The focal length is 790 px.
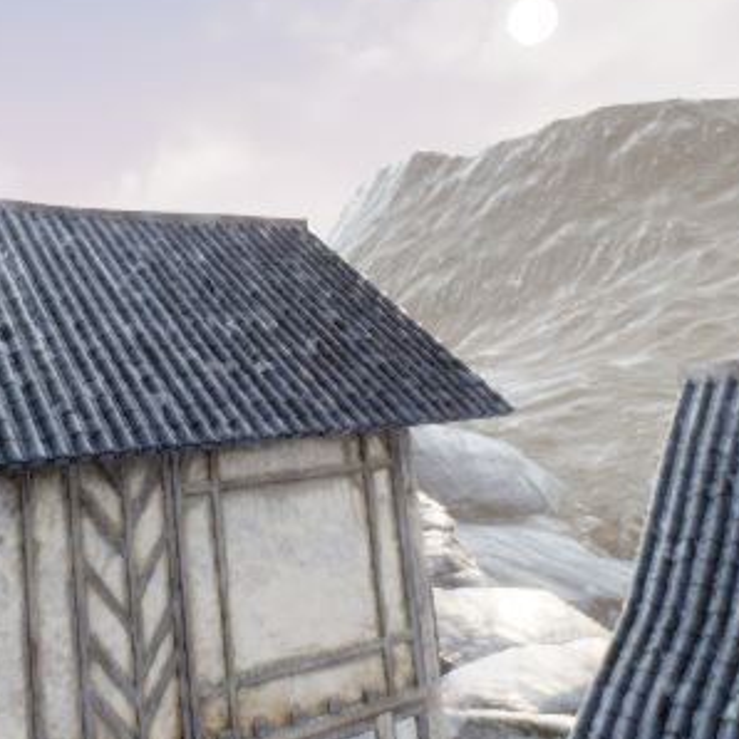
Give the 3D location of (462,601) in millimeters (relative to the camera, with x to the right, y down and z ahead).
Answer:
(2041, 5598, 20488)

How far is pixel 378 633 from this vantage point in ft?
27.7

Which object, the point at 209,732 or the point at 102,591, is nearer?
the point at 102,591

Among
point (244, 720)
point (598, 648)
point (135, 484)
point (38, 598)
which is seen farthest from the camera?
point (598, 648)

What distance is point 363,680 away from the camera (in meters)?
8.27

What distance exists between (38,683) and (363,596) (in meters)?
3.38

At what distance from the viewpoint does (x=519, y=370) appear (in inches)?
2779

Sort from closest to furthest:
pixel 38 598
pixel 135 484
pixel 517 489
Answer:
pixel 38 598
pixel 135 484
pixel 517 489

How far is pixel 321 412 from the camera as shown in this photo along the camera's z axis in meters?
7.67

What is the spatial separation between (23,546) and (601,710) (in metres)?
4.69

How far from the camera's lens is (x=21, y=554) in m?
6.20

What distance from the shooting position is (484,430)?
52496mm

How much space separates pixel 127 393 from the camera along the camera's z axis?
6.89m

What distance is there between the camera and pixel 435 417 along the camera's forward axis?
8.38 m

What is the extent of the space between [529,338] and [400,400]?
73.9 metres

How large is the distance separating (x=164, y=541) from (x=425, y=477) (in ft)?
95.7

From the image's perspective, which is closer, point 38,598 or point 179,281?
point 38,598

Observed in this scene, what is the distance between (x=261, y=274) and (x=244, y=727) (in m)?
5.22

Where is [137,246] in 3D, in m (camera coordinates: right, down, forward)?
(-2.91, -1.53, 9.46)

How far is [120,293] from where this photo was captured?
27.4ft

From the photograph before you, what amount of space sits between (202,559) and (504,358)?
2774 inches

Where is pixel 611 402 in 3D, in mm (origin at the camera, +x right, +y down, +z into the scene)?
(14221, 1904, 52763)

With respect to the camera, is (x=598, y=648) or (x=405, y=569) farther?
(x=598, y=648)
